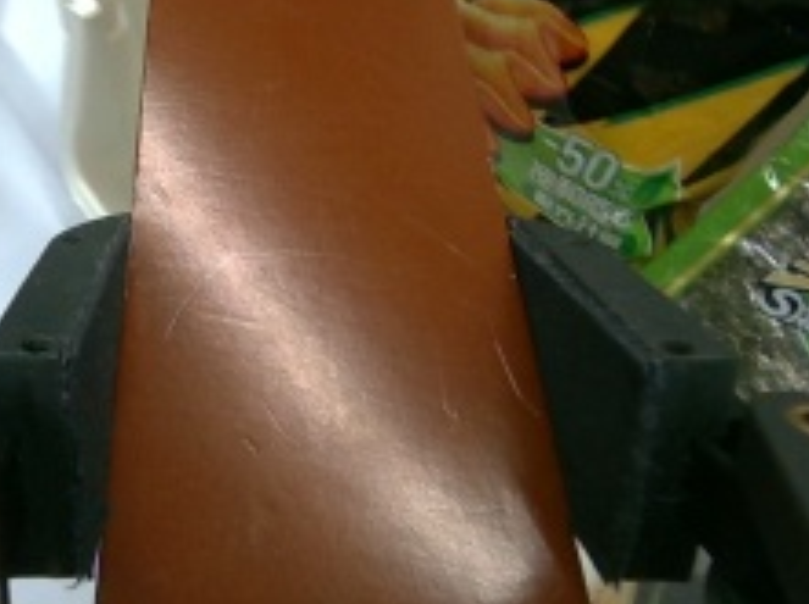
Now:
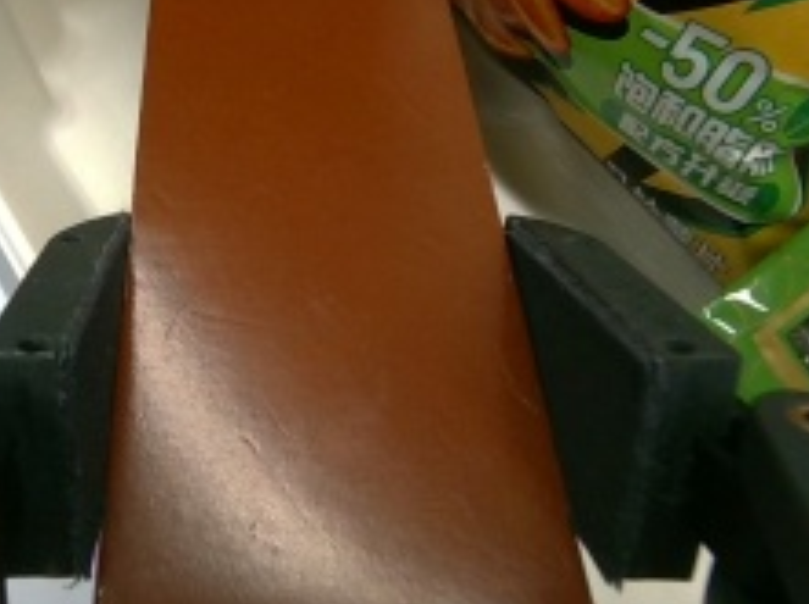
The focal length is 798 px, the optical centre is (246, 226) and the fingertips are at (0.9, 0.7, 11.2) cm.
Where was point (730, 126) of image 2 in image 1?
[601, 197]
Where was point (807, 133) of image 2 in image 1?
[647, 201]
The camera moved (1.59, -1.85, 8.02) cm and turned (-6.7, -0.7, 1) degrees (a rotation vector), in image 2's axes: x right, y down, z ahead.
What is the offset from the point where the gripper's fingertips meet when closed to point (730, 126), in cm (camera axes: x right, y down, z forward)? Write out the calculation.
In image 1: (601, 197)
Lens distortion: small
Without the rotation = (601, 197) rotated by (6.7, 0.7, -1) degrees = (616, 96)
Parallax in x = 616 - 730 = -114 px
Pixels from centre = 616 - 246 = 370 px
Depth = (focal length * move right - pixels from centre * move ahead) / parallax = (798 * 1.59 - 370 * 8.02) / (-114) = (1268.82 - 2967.4) / (-114) = -1698.58 / (-114) = 14.9 cm
Right of the camera = (x - centre x) * depth / focal length = (730 - 246) * 14.9 / 798 = 9.0 cm
Down from the camera = (y - centre y) * depth / focal length = (126 - 226) * 14.9 / 798 = -1.9 cm
Offset = (right, down, depth) - fingertips = (9.0, -1.9, 14.9) - (0.9, 0.7, 11.2) = (8.1, -2.6, 3.7) cm
Between the fingers? no
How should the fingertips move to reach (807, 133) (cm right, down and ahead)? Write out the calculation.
In image 1: (647, 201)
Lens distortion: small
Without the rotation = (647, 201) rotated by (6.7, 0.7, -1) degrees = (663, 99)
Parallax in x = 663 - 807 = -144 px
Pixels from centre = 663 - 246 = 417 px
Depth = (focal length * move right - pixels from centre * move ahead) / parallax = (798 * 1.59 - 417 * 8.02) / (-144) = (1268.82 - 3344.34) / (-144) = -2075.52 / (-144) = 14.4 cm
Right of the camera = (x - centre x) * depth / focal length = (807 - 246) * 14.4 / 798 = 10.1 cm
Down from the camera = (y - centre y) * depth / focal length = (133 - 226) * 14.4 / 798 = -1.7 cm
Offset = (right, down, depth) - fingertips = (10.1, -1.7, 14.4) - (0.9, 0.7, 11.2) = (9.2, -2.4, 3.2) cm
Between the fingers? no
